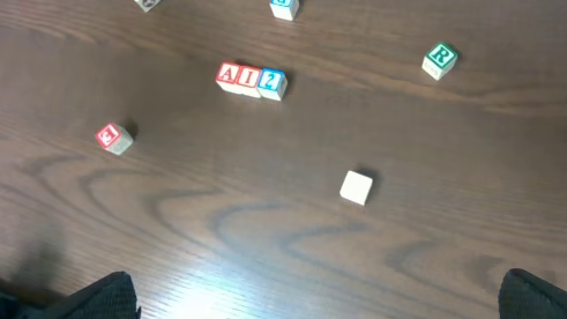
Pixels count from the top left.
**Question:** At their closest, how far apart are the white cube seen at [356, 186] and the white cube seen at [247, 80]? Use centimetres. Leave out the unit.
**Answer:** 16.8

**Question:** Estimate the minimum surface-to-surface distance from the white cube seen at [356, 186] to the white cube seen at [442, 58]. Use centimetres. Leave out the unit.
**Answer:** 16.2

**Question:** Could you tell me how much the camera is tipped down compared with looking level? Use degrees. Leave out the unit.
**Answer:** 70

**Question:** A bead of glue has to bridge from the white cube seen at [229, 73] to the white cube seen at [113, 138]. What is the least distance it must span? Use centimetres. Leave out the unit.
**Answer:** 14.6

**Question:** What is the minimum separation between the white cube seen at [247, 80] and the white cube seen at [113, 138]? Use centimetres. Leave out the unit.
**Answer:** 16.3

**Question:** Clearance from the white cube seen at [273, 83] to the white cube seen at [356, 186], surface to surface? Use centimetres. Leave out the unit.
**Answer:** 14.1

